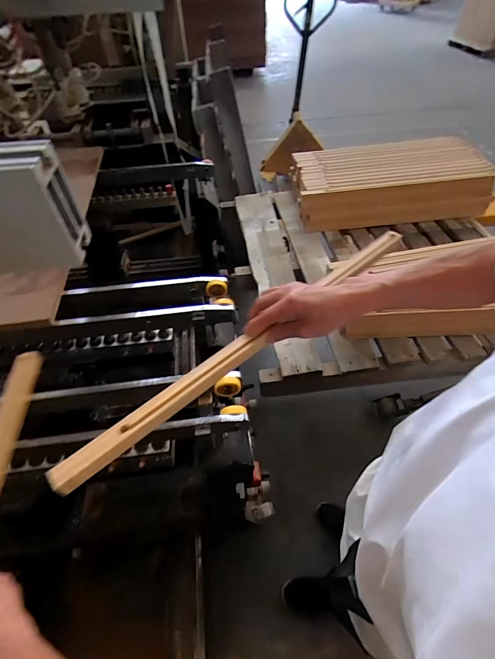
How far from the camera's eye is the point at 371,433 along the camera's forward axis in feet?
5.31

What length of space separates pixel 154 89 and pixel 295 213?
3.757 ft

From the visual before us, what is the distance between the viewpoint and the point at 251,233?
1.23 meters

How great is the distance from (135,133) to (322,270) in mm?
1515

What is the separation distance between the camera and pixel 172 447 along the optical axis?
0.63 m

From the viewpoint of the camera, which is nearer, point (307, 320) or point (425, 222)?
point (307, 320)

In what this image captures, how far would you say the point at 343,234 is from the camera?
125.8 centimetres

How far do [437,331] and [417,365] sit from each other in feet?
0.35

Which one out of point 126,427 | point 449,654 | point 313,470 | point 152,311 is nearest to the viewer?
point 449,654

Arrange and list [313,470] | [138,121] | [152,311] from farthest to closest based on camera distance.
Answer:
[138,121] > [313,470] > [152,311]

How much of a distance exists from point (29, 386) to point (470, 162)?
1.48m

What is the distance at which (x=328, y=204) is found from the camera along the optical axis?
1152 millimetres

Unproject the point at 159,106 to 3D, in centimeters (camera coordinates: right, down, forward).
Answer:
(-47.5, -120.0, 177.1)

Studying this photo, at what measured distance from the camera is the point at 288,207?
1325 millimetres

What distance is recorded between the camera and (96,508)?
85.7 centimetres

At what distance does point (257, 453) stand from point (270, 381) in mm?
828

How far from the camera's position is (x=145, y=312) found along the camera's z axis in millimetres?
678

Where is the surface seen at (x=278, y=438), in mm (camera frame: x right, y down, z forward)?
(153, 534, 1616)

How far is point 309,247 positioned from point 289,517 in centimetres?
113.3

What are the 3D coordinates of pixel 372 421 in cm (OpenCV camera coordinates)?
(62.1, 45.4, 163.0)

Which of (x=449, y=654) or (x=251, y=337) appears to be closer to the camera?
(x=449, y=654)

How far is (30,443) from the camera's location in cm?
51.4

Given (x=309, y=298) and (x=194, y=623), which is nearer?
(x=309, y=298)
